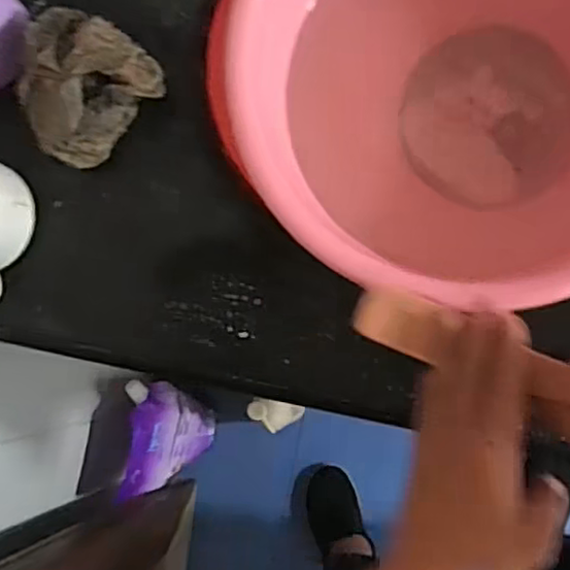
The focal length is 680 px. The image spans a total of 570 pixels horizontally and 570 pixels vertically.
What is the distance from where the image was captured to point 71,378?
1062mm

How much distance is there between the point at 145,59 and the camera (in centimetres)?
49.8

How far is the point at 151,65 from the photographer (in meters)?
0.504

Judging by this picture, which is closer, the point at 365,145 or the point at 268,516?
the point at 365,145

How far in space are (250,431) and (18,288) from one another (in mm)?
769

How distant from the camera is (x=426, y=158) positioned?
1.912 ft

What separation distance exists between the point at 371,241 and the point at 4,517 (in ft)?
2.165

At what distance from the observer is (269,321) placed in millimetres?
493

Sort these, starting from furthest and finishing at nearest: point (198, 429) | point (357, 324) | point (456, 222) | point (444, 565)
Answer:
point (198, 429) → point (456, 222) → point (357, 324) → point (444, 565)

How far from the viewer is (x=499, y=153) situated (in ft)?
1.854

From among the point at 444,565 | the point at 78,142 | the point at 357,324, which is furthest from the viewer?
the point at 78,142

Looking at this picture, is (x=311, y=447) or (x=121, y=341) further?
(x=311, y=447)

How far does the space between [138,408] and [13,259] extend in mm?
592

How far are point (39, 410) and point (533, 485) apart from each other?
30.45 inches

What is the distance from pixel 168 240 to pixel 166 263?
0.017 metres

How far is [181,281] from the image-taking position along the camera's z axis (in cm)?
51.7

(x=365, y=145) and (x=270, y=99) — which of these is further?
(x=365, y=145)

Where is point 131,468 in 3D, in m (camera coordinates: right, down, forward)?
(-0.232, 0.283, 1.068)

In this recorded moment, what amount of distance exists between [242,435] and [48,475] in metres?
0.349

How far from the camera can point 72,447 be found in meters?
1.093

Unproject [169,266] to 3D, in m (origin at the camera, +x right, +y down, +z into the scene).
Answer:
(-0.084, -0.013, 0.521)

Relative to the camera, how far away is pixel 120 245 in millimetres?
529

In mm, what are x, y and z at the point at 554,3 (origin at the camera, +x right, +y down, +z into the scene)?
(216, -225, 537)
